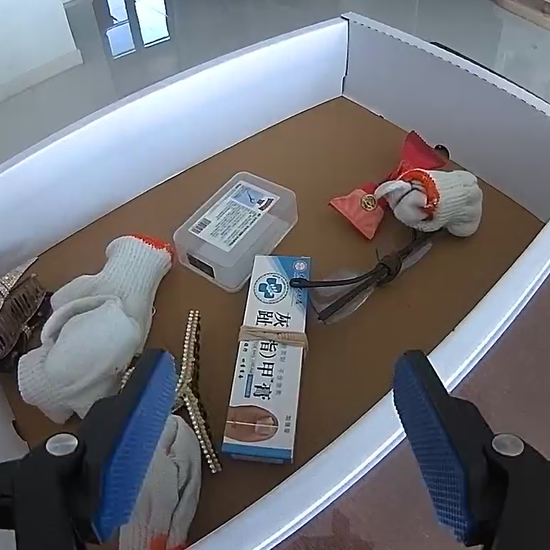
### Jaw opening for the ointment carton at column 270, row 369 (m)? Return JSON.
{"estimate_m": 0.040}

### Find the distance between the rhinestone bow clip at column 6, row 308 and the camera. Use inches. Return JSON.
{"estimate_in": 10.5}

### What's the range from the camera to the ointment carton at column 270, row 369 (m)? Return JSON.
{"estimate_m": 0.253}

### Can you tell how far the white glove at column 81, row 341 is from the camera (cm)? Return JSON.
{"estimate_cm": 23.2}

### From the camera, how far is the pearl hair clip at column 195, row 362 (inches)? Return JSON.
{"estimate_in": 10.5}

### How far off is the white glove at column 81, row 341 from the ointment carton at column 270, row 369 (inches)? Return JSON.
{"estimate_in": 4.4}

